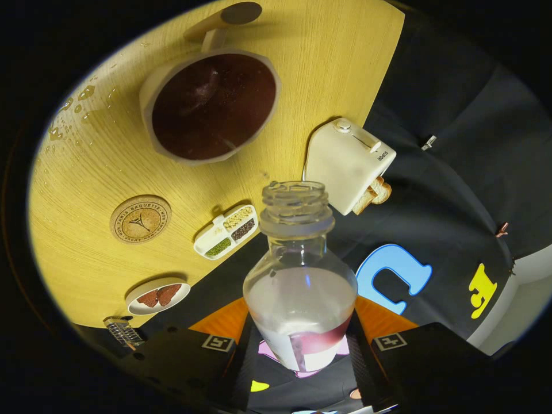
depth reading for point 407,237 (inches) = 24
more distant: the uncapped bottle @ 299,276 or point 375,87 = point 375,87
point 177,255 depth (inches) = 13
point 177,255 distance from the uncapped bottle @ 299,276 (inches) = 13
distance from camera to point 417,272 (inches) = 21
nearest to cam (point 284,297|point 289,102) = point 284,297
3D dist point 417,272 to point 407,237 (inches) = 7
